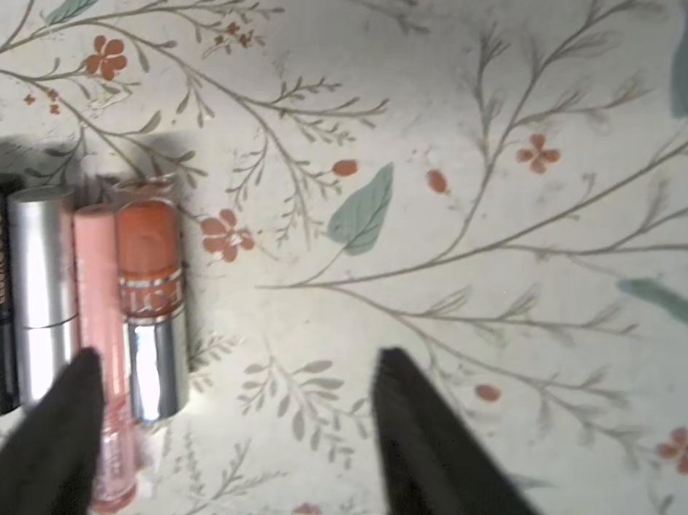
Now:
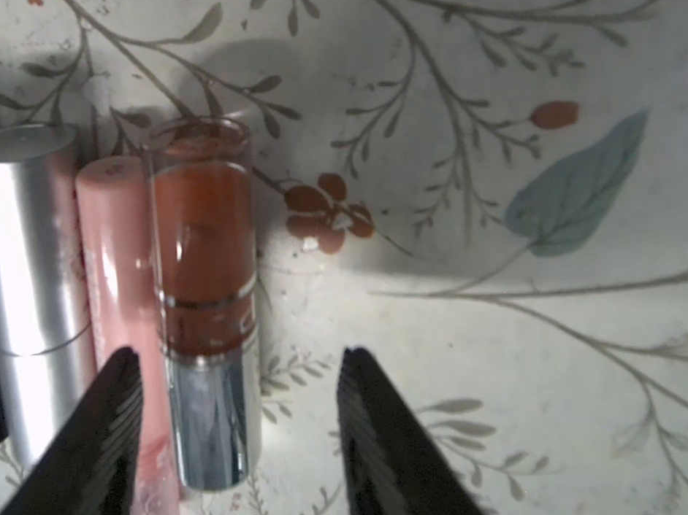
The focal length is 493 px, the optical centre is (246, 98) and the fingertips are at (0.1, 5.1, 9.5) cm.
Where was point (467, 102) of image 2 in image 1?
[298, 162]
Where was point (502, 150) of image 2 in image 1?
[320, 190]
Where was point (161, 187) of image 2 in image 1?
[125, 215]
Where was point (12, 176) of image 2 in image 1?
[38, 209]
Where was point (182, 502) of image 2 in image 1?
[138, 470]
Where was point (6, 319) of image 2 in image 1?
[28, 305]
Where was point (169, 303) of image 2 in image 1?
[128, 285]
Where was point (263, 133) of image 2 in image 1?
[186, 185]
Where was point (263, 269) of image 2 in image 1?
[189, 274]
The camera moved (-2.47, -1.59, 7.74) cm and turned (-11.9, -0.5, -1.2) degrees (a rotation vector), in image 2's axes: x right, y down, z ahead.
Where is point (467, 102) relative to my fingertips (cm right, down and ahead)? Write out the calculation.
Match in image 1: (298, 162)
Lens distortion: small
With the camera's turn undone = (298, 162) rotated by (11.9, 0.5, 1.2) degrees = (302, 60)
Shift in x = 302 - 467 = -165 px
Pixels from centre = 302 - 246 = 56 px
Depth = (focal length * move right - pixels from centre * move ahead) / shift = (493 * (-2.47) - 56 * 7.74) / (-165) = (-1217.71 - 433.44) / (-165) = -1651.15 / (-165) = 10.0 cm
Right of the camera = (x - centre x) * depth / focal length = (467 - 246) * 10.0 / 493 = 4.5 cm
Down from the camera = (y - centre y) * depth / focal length = (102 - 98) * 10.0 / 493 = 0.1 cm
From the fingertips = (right, down, depth) - fingertips = (4.5, 0.1, 10.0) - (0.1, 5.1, 9.5) = (4.4, -5.0, 0.5) cm
Between the fingers? no
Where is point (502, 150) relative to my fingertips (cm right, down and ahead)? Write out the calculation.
Match in image 1: (320, 190)
Lens distortion: small
With the camera's turn undone = (320, 190) rotated by (11.9, 0.5, 1.2) degrees = (322, 88)
Shift in x = 322 - 502 = -180 px
Pixels from centre = 322 - 246 = 76 px
Depth = (focal length * move right - pixels from centre * move ahead) / shift = (493 * (-2.47) - 76 * 7.74) / (-180) = (-1217.71 - 588.24) / (-180) = -1805.95 / (-180) = 10.0 cm
Right of the camera = (x - centre x) * depth / focal length = (502 - 246) * 10.0 / 493 = 5.2 cm
Down from the camera = (y - centre y) * depth / focal length = (150 - 98) * 10.0 / 493 = 1.1 cm
From the fingertips = (right, down, depth) - fingertips = (5.2, 1.1, 10.0) - (0.1, 5.1, 9.5) = (5.1, -4.0, 0.5) cm
Between the fingers? no
